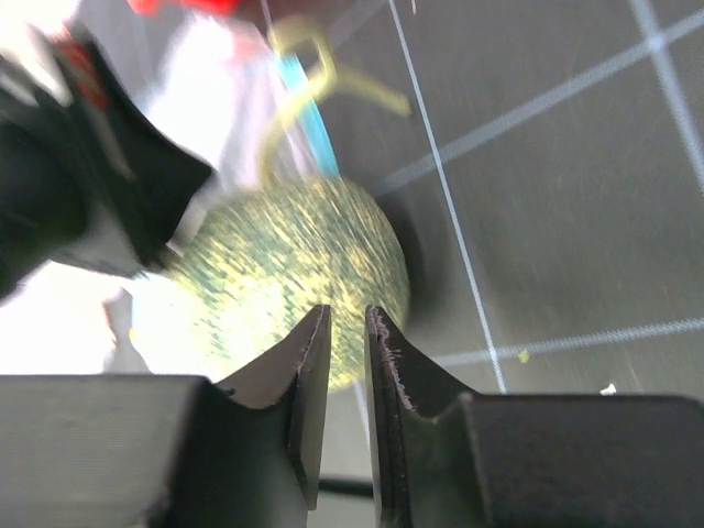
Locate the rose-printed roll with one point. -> rose-printed roll not found
The surface at x=308, y=152 vs the surface at x=212, y=347: how much deeper into the scene is the first in centimeters? No need to be exact. Say it as you would aloud. -> twelve centimetres
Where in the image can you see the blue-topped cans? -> no blue-topped cans in view
Point to the melon. -> x=286, y=264
Estimate the distance between the camera and the surface at x=395, y=176. (in centimeters) No need to be exact. Say it as you would aloud. -> twenty-six centimetres
